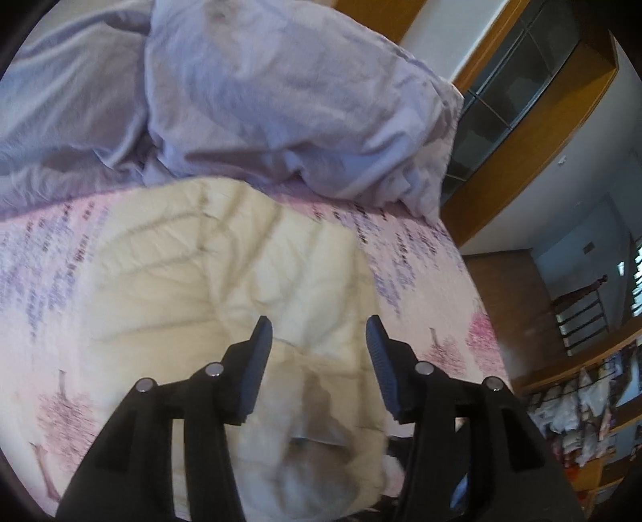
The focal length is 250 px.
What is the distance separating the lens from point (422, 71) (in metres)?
0.320

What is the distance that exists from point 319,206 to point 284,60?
0.873 ft

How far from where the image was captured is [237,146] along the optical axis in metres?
0.305

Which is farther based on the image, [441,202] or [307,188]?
[441,202]

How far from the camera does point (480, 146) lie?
1112mm

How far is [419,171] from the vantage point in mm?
432

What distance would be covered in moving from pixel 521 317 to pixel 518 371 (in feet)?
2.130

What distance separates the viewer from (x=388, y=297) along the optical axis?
15.39 inches

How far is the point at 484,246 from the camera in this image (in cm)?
184.5

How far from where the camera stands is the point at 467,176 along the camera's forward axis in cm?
134.6

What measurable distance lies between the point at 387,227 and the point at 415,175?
12.2 centimetres

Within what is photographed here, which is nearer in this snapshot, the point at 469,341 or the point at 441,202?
the point at 469,341

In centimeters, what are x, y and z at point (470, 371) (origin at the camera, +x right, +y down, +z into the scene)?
(28.8, 20.8, 37.3)

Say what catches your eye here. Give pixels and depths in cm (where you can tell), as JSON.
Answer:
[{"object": "crumpled lilac duvet", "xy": [281, 92], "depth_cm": 25.7}, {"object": "chair", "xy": [578, 321]}]

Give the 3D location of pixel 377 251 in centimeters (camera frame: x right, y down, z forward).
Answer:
(10.4, -2.1, 43.9)

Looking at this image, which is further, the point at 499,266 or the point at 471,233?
the point at 499,266

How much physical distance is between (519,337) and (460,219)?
1.427 m

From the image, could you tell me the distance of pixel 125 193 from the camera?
0.302 meters
